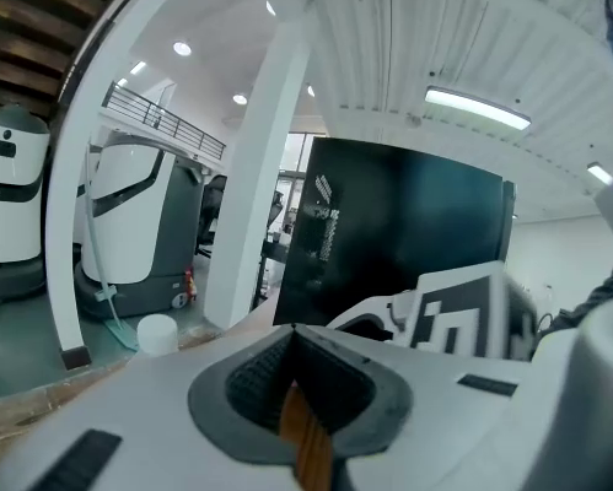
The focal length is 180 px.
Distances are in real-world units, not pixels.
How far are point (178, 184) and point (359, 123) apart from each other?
2602 millimetres

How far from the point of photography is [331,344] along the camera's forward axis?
0.295 ft

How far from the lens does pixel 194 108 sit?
5.081 m

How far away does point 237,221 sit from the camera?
3.498ft

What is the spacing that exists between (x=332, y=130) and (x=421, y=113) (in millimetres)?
1406

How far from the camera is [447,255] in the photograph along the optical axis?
26.6cm

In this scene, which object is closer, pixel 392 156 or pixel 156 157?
pixel 392 156

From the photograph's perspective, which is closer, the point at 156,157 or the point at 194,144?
the point at 156,157

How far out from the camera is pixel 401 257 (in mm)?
285

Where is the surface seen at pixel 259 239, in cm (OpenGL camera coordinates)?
(-31.1, 3.6, -120.7)

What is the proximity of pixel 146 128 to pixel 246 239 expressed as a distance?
6.453 m

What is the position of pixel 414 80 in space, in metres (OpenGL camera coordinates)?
(1.269, 1.831, -1.488)

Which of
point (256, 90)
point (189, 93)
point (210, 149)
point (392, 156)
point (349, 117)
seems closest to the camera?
point (392, 156)

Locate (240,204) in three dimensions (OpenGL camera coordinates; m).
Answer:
(-0.400, 0.249, -1.056)

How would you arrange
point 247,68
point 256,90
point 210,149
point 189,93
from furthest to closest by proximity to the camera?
point 210,149 > point 189,93 > point 247,68 > point 256,90

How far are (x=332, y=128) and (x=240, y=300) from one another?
2.866m

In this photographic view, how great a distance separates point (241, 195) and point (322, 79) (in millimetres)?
1736

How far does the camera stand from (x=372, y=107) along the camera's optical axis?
222.6 cm

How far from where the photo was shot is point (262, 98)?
98.6 centimetres

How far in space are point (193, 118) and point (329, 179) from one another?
7.882m

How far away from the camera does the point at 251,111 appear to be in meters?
1.013

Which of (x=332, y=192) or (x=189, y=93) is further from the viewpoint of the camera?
(x=189, y=93)

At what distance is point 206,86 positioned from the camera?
184.22 inches
